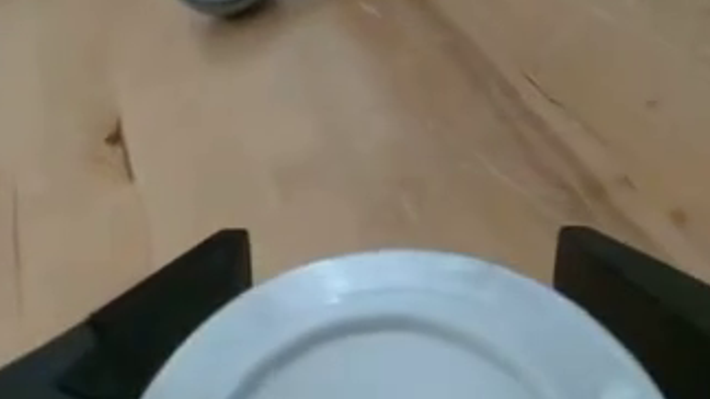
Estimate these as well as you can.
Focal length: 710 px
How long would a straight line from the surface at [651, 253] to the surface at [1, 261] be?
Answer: 199 mm
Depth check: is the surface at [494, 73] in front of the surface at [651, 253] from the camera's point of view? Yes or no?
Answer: No
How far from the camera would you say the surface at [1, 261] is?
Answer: 236 mm
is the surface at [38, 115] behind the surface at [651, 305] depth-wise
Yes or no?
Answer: Yes
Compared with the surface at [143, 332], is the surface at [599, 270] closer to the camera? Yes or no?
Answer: No
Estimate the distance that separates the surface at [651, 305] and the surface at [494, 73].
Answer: 162 mm
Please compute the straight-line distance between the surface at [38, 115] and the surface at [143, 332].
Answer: 242 mm
